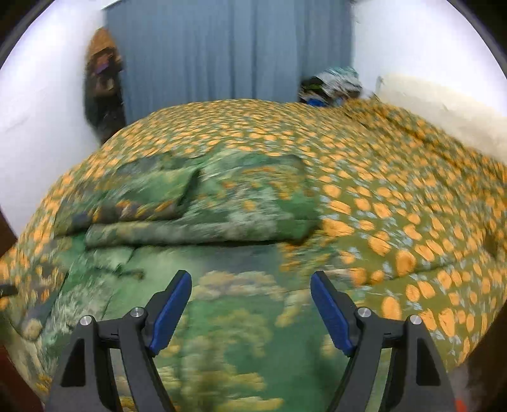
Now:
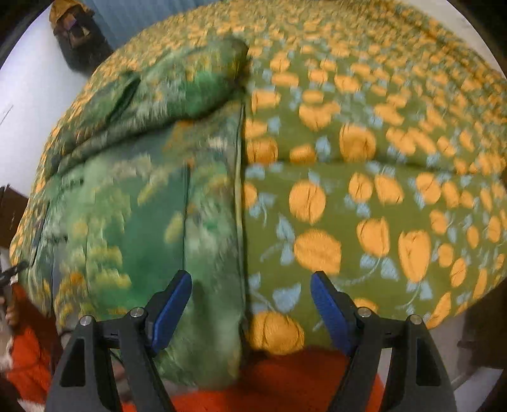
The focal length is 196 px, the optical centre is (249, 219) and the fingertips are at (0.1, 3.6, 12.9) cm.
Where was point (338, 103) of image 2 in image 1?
[385, 231]
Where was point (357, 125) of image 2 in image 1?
[402, 249]
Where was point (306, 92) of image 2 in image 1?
[361, 220]
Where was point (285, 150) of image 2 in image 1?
[369, 274]
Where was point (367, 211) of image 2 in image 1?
[420, 306]
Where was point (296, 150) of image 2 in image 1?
[375, 273]
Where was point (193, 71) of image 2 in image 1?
[283, 188]
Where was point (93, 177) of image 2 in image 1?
[169, 277]
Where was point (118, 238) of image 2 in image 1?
[256, 363]
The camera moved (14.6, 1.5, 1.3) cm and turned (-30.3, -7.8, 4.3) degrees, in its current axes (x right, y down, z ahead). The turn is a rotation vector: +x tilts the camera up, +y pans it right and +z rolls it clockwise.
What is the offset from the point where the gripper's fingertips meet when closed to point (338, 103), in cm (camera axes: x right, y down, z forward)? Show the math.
Same point in image 1: (385, 231)
Lens distortion: too large to triangulate
Depth by eye ~ 19.9 cm
Right of the camera ~ 11.3 cm
Down from the camera ~ -14.7 cm
From the fingertips = (right, down, depth) - fingertips = (11.3, -14.7, 19.9) - (0.1, 3.6, 12.9) = (11.2, -18.3, 7.0) cm
Between the fingers? no
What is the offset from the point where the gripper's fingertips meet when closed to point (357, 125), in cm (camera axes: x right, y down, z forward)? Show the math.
Same point in image 1: (402, 249)
Lens distortion: too large to triangulate
Depth by eye ~ 18.1 cm
Right of the camera ~ 12.3 cm
Down from the camera ~ -10.7 cm
From the fingertips = (right, down, depth) - fingertips = (12.3, -10.7, 18.1) - (0.1, 3.6, 12.9) = (12.2, -14.3, 5.2) cm
Between the fingers? no
